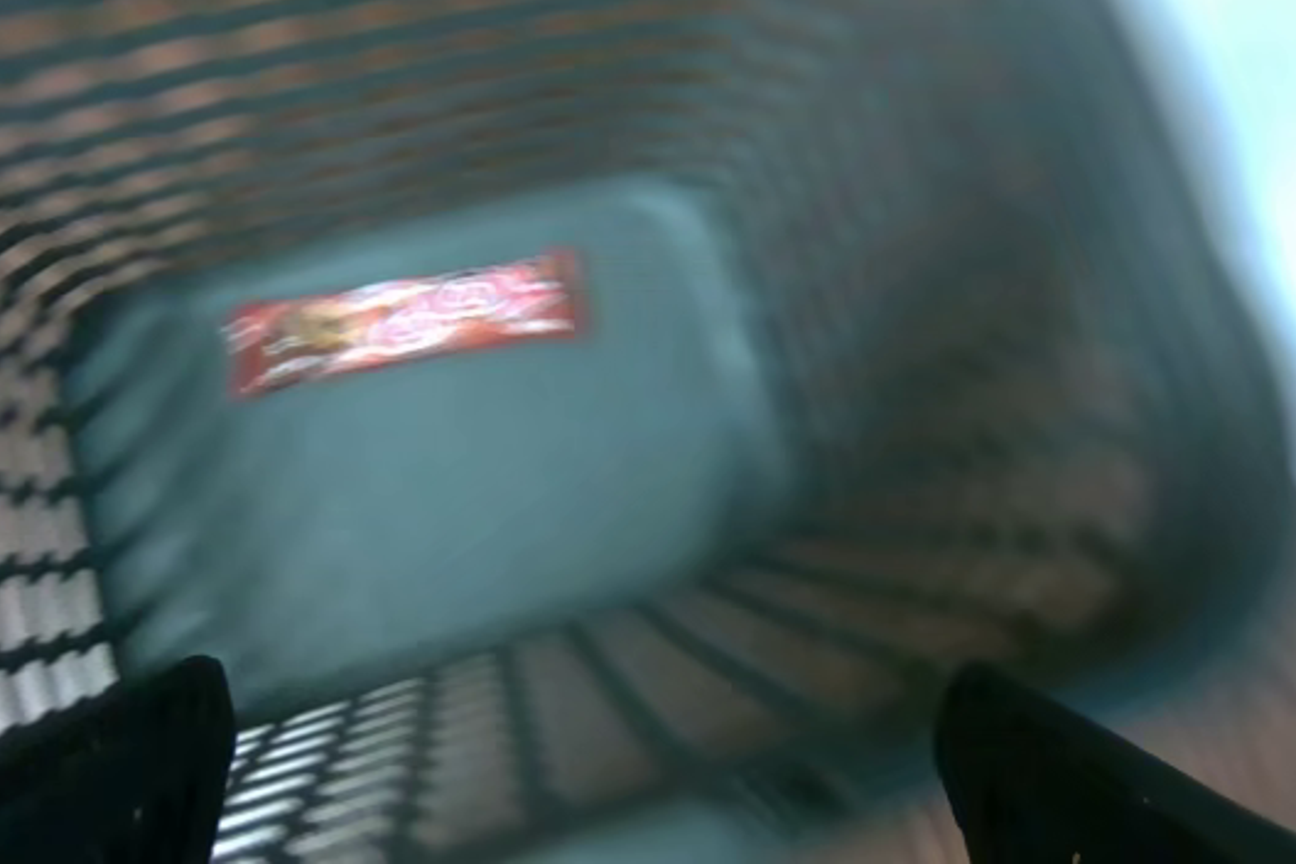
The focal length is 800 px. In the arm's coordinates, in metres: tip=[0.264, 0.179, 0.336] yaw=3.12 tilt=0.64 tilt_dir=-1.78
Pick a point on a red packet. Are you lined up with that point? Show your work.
Red packet: pixel (315, 337)
Spot straight below the gripper: (492, 593)
Offset right in the image ~ -0.095 m
Offset up in the image ~ 0.128 m
Image right, in the arm's axes = (cos(yaw), sin(yaw)) = (cos(3.12), sin(3.12)) = (-1.000, 0.022)
Image up, in the arm's axes = (-sin(yaw), cos(yaw)) = (-0.022, -1.000)
Move = offset right * image right + offset up * image up = -0.095 * (-1.000, 0.022) + 0.128 * (-0.022, -1.000) = (0.092, -0.130) m
Target = tip + move = (0.264, 0.179) + (0.092, -0.130) = (0.356, 0.049) m
Length of the move = sqrt(0.092**2 + (-0.130)**2) = 0.159 m
Lined up (within 0.02 m)? 0.159 >= 0.02, so no
